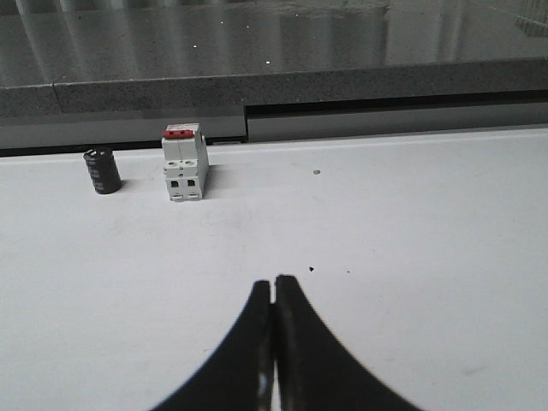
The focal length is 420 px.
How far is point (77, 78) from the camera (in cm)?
53.5
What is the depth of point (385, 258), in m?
0.365
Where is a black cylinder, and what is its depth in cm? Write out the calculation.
Location: (99, 158)
Edge pixels: (95, 148), (110, 193)
Apparent size = √((110 − 95)² + (193 − 148)²) = 47 px
True size ≈ 5.2 cm
Depth = focal length × true size ÷ apparent size = 420 × 5.2 ÷ 47 = 46.5 cm
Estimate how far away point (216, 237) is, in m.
0.401
